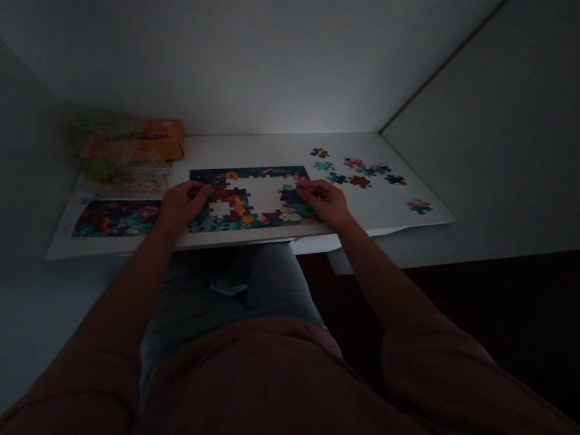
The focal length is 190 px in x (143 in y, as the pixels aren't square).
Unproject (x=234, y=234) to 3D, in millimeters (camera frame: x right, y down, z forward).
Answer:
(-115, 47, 376)

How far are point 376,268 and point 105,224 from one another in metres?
0.533

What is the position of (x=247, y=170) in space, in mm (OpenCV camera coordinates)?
(-110, -162, 476)

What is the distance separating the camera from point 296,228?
0.432 metres

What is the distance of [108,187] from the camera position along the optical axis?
0.345 m

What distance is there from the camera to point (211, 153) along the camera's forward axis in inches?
18.72

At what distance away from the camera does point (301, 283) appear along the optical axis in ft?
1.719

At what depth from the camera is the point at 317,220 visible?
447 millimetres

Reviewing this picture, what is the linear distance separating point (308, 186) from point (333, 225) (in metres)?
0.116

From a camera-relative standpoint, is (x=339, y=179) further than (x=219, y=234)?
Yes

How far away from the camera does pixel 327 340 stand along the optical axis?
0.412 m

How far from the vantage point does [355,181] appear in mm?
547

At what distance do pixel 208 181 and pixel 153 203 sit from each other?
0.145 metres

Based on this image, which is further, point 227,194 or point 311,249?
point 311,249

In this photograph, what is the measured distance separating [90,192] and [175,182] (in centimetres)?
18.2

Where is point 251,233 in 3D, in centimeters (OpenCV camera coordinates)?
(-8.3, 4.6, 39.2)

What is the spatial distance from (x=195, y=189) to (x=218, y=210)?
0.080 m

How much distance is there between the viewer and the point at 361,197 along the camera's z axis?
521 millimetres

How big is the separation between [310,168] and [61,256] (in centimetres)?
62.6

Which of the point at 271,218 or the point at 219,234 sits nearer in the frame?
the point at 219,234

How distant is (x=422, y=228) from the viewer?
22.04 inches
